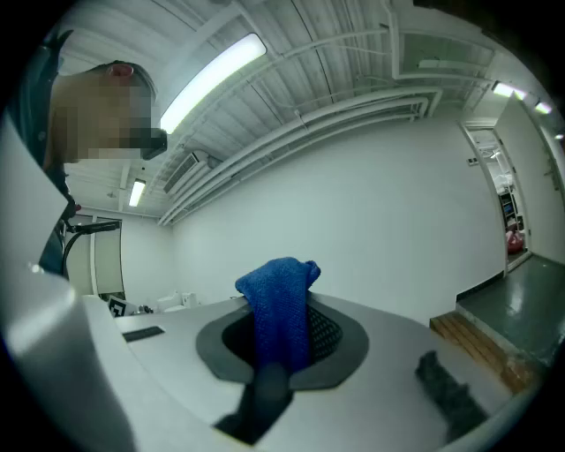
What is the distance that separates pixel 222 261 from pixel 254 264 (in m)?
0.64

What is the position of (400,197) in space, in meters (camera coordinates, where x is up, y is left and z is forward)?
(0.302, -1.208, 1.128)

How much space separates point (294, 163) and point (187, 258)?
2.70 metres

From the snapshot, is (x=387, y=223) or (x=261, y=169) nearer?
(x=387, y=223)

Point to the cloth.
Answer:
(282, 309)

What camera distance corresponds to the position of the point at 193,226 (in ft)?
7.76

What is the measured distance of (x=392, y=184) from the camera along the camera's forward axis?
1171mm

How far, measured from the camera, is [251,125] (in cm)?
144.5

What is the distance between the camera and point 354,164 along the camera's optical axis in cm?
135.7

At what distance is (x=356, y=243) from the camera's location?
1.28 meters

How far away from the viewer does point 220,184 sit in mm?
1999

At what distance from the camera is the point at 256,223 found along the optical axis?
177.9 cm

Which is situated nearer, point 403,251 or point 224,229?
point 403,251

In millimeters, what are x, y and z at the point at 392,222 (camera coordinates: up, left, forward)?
(41, -1092, 1146)

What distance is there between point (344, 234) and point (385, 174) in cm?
81.9

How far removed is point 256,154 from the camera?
151.5 centimetres

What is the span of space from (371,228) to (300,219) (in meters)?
0.78

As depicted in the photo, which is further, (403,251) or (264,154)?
(264,154)
